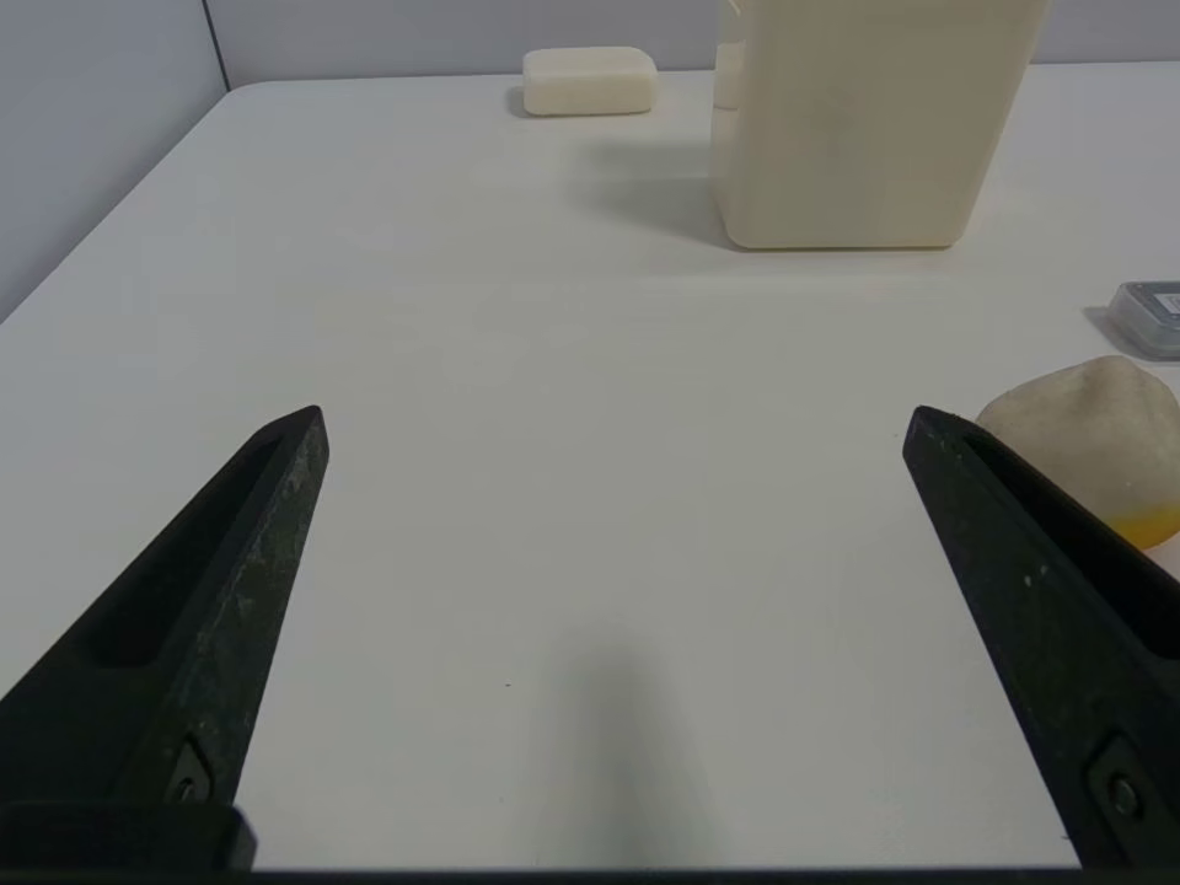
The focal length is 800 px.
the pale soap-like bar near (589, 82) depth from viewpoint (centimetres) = 50.0
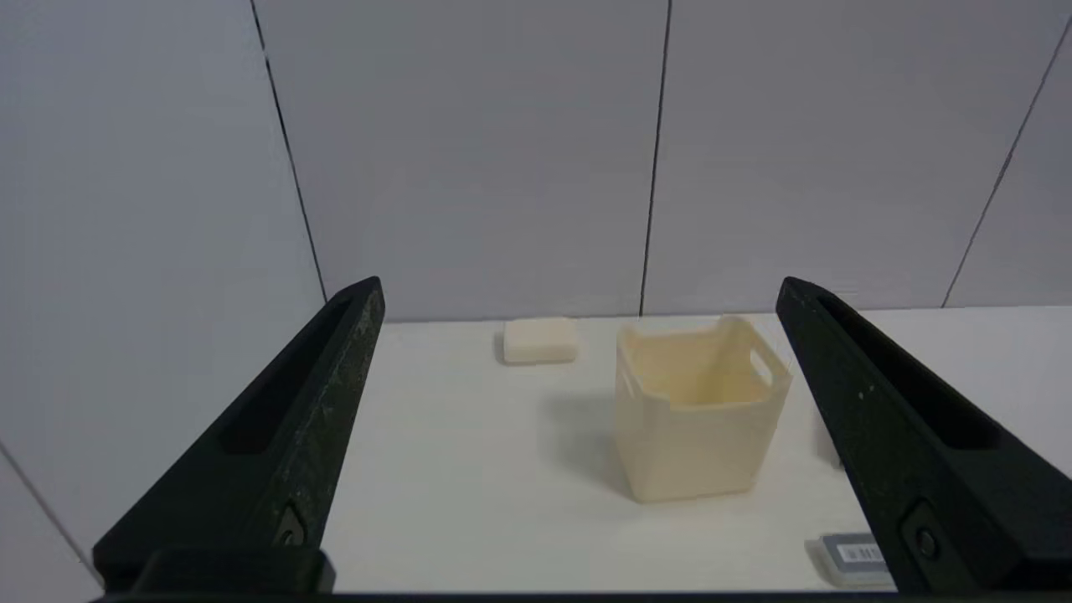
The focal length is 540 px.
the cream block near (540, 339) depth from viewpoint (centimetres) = 61.3
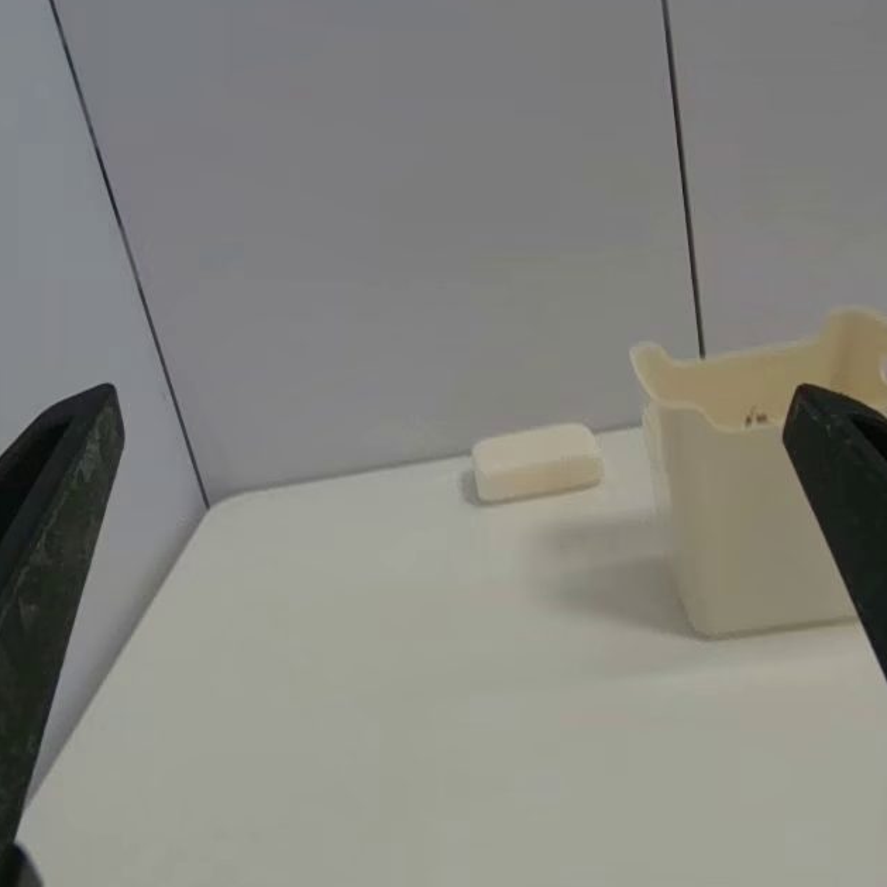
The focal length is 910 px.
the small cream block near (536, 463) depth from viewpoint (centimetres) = 62.2
